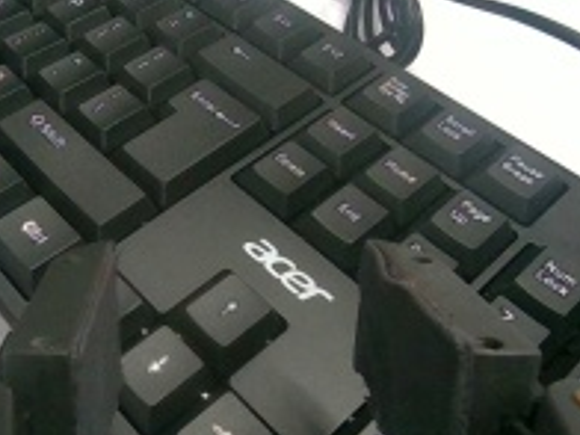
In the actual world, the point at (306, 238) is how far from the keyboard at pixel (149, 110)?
5.5 centimeters
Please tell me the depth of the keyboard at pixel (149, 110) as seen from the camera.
16.9 centimeters
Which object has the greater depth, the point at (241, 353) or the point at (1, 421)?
the point at (241, 353)
